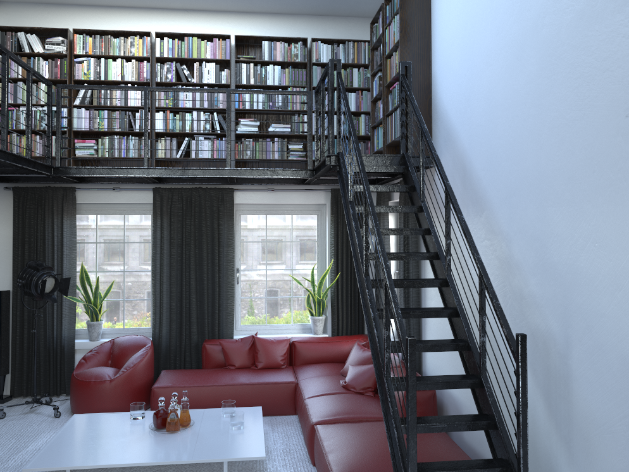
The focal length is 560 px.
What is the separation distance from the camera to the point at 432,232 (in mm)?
4067

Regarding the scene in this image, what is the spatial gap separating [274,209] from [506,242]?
3.79 meters

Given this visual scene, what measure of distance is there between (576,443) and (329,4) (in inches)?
211

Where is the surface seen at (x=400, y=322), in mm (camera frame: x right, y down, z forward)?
(445, 444, 2906)

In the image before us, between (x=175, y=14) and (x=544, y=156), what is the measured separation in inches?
201

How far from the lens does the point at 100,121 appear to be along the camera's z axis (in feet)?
20.6

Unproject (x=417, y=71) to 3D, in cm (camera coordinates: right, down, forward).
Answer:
(91, -146, 492)

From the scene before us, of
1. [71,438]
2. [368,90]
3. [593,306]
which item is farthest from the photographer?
[368,90]

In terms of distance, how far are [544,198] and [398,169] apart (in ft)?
5.70

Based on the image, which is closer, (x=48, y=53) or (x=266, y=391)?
(x=266, y=391)

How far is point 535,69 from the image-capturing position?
10.3ft

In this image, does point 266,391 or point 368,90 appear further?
point 368,90

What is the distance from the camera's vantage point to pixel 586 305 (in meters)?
2.72

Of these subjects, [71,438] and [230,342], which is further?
[230,342]

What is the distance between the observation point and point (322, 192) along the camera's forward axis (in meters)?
6.85

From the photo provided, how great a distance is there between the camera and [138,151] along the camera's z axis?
633 centimetres

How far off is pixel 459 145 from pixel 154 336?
4.16m

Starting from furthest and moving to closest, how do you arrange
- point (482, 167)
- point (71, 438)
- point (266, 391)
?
point (266, 391) → point (71, 438) → point (482, 167)

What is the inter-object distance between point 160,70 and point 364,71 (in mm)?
2374

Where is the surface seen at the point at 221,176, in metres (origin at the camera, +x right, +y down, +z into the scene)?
(-0.96, -0.61, 5.77)

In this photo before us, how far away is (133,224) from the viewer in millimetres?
6732

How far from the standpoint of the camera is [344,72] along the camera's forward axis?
6601 mm

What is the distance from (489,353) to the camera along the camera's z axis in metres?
3.83
